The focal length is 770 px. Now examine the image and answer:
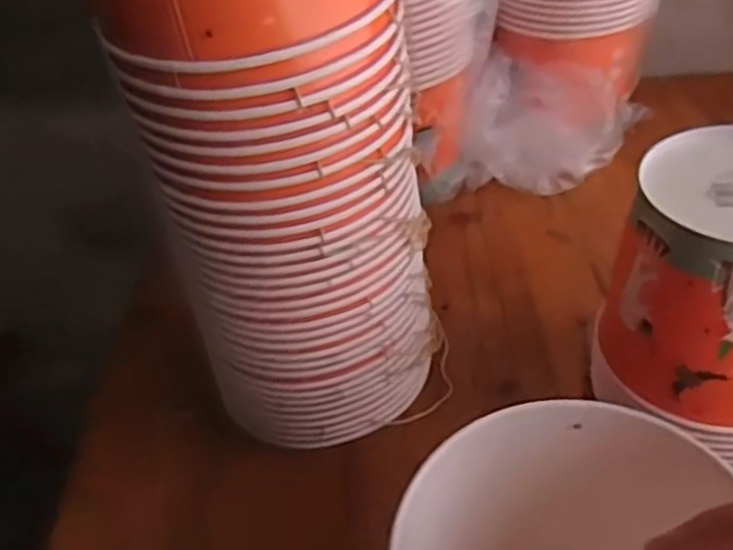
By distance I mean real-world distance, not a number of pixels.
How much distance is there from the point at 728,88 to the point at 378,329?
2.047ft

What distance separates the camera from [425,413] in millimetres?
562

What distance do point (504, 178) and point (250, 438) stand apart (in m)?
0.36

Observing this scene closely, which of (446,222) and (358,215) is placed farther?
(446,222)

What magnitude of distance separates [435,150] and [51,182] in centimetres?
71.7

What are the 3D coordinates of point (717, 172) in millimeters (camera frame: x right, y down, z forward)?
(220, -64, 465)

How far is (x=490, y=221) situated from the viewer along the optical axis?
2.334 ft

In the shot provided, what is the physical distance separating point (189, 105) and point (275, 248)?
9.3 centimetres

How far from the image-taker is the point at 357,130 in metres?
0.41

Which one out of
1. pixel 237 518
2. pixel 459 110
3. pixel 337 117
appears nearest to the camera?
pixel 337 117

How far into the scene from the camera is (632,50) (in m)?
0.74

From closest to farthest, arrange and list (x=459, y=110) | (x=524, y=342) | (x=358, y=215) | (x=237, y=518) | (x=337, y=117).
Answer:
1. (x=337, y=117)
2. (x=358, y=215)
3. (x=237, y=518)
4. (x=524, y=342)
5. (x=459, y=110)

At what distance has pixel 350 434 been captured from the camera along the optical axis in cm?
54.4

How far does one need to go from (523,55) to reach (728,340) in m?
0.40

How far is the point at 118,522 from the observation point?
52.6cm

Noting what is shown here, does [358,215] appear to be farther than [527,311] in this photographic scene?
No

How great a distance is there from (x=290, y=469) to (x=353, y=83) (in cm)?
27.0

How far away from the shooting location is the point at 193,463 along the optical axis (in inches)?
19.84

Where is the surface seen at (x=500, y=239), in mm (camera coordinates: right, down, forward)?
(123, -32, 692)

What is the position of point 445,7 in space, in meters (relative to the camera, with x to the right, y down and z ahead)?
(0.065, -0.217, 0.616)

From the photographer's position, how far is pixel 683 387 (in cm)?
46.4

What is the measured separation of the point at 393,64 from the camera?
0.41 metres

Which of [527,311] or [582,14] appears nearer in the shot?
[527,311]
